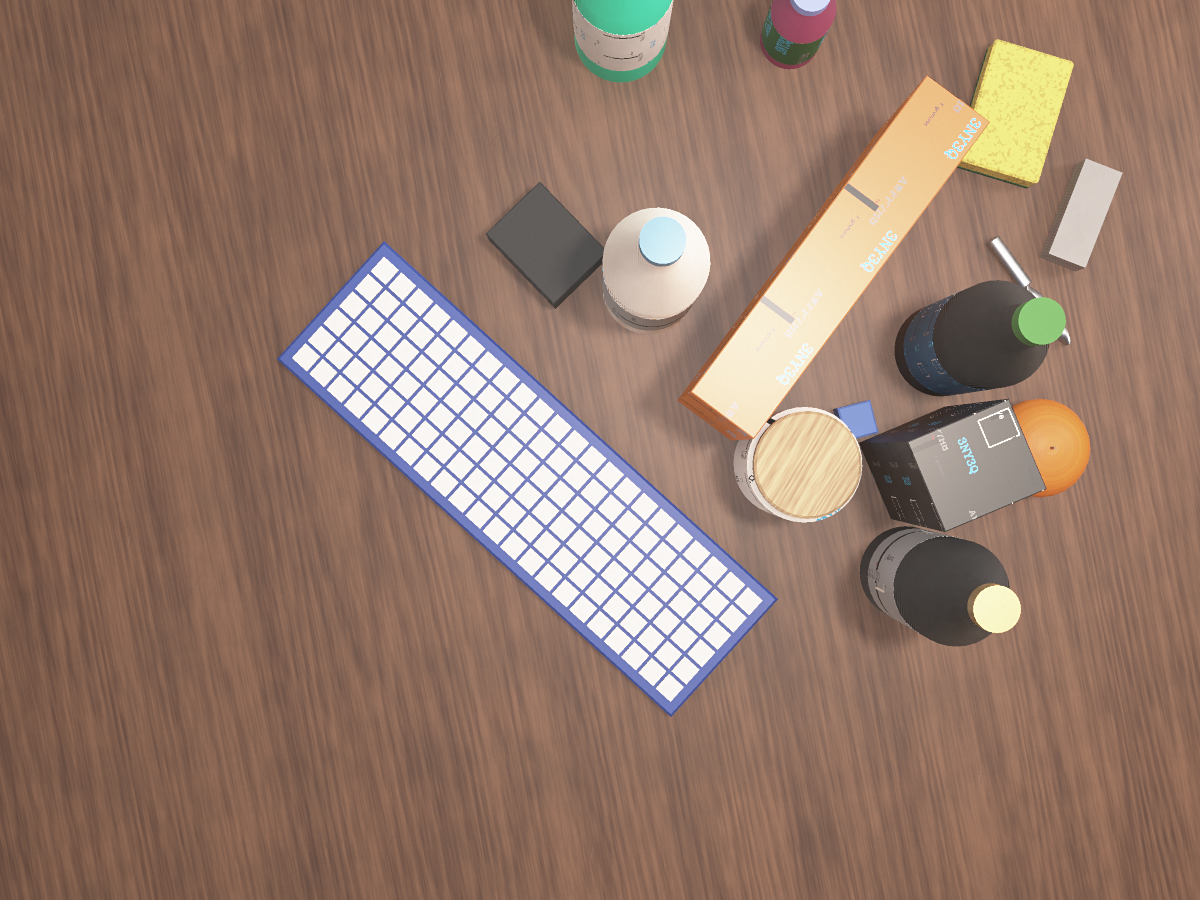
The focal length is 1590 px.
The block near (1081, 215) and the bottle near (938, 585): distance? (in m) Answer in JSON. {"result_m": 0.377}
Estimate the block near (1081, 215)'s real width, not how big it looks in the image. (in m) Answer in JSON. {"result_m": 0.037}
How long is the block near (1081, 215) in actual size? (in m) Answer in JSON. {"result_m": 0.087}
